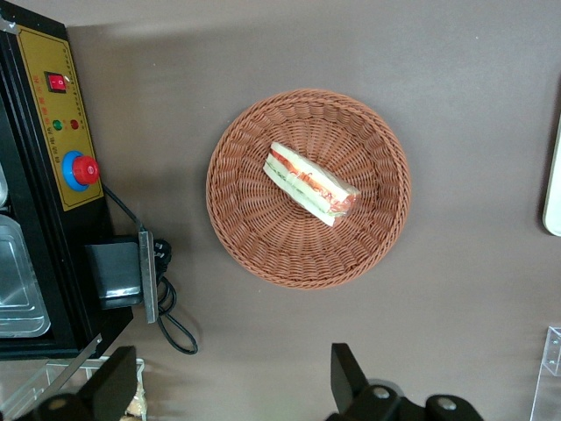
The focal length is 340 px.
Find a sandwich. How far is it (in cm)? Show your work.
Location: (310, 184)
Opposite edges: (295, 200), (317, 165)
Span in pixels = √((317 - 295)² + (200 - 165)²) = 41 px
Real span ≈ 5.5 cm
Distance = focal length × real span / span in pixels = 340 × 5.5 / 41 = 45.6 cm
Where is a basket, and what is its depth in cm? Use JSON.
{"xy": [253, 229], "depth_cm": 55.4}
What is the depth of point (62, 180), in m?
0.459
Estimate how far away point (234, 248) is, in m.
0.522
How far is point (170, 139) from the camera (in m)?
0.535
